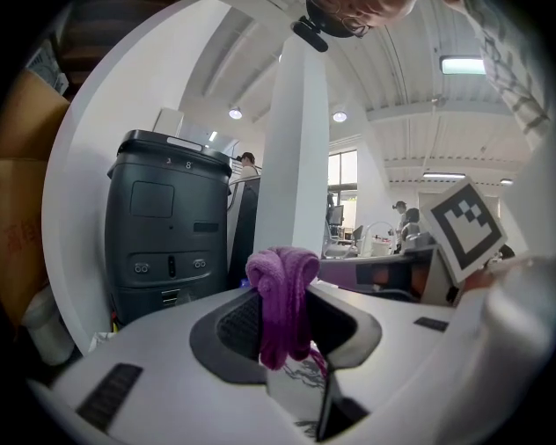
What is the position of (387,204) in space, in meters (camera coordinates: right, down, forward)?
(3.918, -0.639, 3.944)

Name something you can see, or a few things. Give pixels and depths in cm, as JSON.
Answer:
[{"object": "cloth", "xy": [281, 292], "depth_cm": 9.0}]

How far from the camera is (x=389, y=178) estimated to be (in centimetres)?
357.6

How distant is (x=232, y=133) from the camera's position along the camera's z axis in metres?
4.642

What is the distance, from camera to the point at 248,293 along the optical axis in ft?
0.291

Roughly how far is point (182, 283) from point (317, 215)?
2.010 ft

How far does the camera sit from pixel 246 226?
0.835 meters

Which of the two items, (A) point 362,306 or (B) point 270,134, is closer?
(A) point 362,306

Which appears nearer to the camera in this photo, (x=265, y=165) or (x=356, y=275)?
(x=356, y=275)

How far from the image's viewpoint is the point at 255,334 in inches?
3.37

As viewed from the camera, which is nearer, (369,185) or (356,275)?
(356,275)

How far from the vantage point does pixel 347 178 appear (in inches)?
196.13

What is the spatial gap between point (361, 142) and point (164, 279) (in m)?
6.403

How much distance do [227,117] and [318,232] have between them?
5.993 metres

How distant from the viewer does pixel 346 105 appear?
124.1cm

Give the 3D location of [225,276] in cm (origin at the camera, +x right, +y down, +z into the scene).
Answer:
(-27.7, 28.7, 65.1)

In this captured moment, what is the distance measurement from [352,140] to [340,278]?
19.835ft

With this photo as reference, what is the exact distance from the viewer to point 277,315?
0.088 metres
